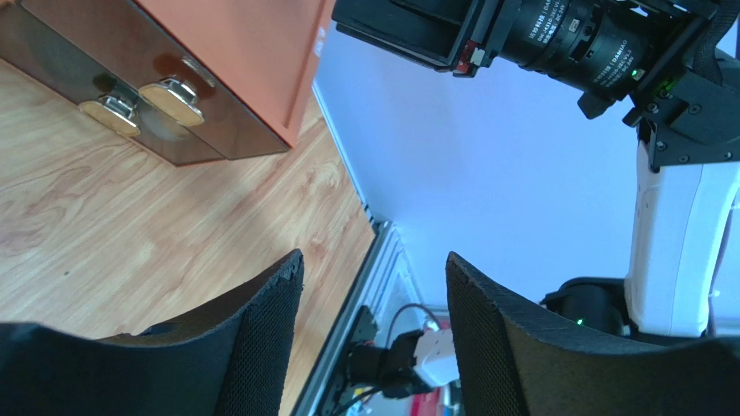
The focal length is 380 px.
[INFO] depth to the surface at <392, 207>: 30.8 inches
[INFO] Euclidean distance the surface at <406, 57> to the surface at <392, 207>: 21.3 inches
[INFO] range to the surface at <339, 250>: 24.5 inches
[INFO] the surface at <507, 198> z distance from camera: 27.1 inches
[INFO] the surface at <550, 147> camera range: 23.8 inches
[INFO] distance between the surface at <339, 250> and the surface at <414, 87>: 11.5 inches
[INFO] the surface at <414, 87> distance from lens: 23.9 inches
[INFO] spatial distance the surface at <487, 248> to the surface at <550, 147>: 10.1 inches
